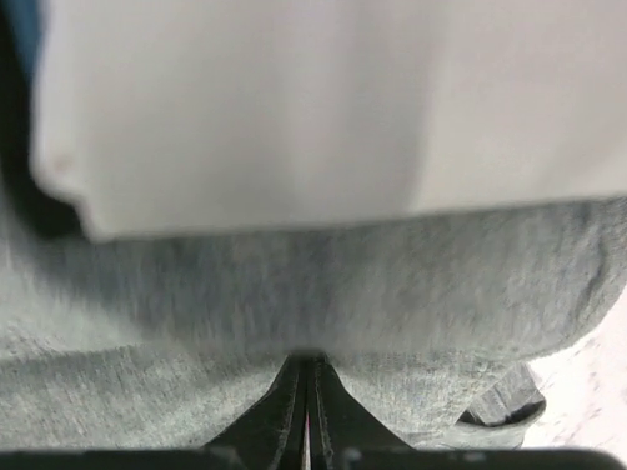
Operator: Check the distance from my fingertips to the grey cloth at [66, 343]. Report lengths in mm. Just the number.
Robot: 66
